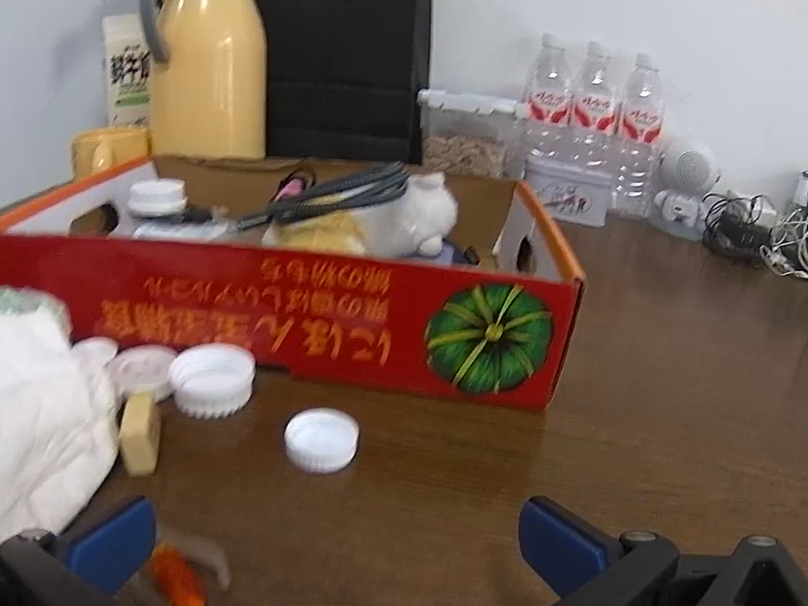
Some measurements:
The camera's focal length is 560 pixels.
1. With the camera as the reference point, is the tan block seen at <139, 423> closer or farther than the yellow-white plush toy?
Closer
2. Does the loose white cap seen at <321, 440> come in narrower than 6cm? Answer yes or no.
Yes
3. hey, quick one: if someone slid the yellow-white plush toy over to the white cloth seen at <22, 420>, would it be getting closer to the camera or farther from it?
Closer
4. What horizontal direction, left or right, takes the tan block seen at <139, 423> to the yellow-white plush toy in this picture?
Right
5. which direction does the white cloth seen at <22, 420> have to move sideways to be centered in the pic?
Right
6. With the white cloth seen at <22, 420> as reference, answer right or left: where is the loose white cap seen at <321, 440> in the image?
Right
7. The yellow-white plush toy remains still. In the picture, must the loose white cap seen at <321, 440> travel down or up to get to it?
Up
